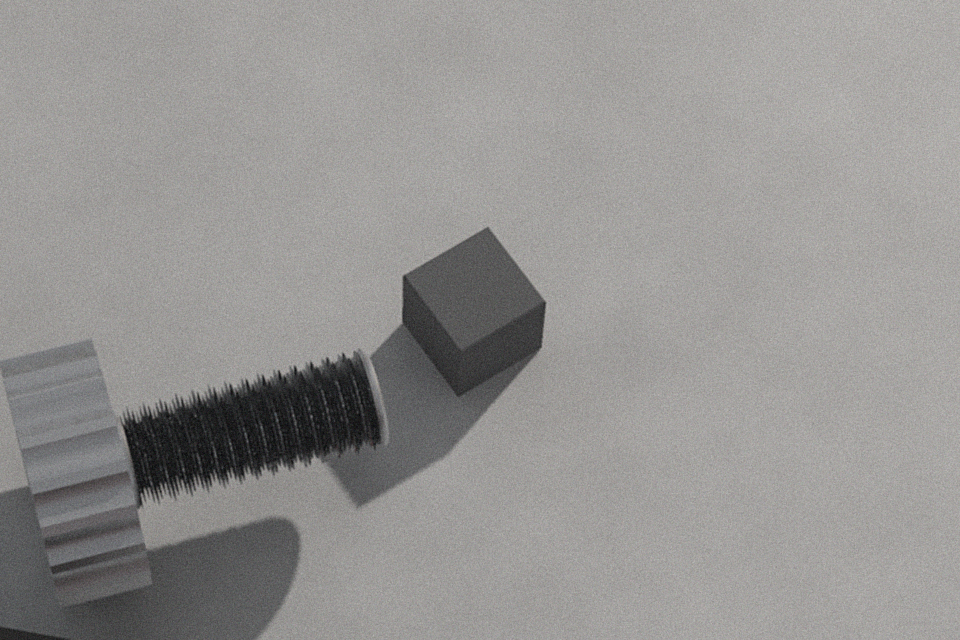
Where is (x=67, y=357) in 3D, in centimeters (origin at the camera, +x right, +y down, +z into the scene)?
(-7.5, 0.7, 57.8)

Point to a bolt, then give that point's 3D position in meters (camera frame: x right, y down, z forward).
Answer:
(120, 460), at (-0.064, 0.025, 0.567)

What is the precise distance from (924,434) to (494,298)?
90 mm

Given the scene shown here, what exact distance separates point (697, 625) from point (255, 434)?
0.093m

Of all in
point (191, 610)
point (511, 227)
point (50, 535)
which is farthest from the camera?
point (511, 227)

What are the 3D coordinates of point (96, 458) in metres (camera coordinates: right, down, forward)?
(-0.069, 0.025, 0.567)

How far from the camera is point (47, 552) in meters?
0.570

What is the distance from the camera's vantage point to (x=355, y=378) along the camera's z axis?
59.2 cm

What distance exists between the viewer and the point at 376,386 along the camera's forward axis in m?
0.589

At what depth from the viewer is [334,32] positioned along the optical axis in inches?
26.14

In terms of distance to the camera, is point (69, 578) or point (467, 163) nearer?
point (69, 578)

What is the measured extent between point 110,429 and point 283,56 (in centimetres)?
12.2

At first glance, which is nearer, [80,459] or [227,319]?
[80,459]

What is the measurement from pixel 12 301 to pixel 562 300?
0.361ft

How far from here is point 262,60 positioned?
66.0 centimetres

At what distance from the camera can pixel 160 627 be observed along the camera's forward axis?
0.601 m

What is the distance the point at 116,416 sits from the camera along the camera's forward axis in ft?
1.923

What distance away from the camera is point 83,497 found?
56.8 cm
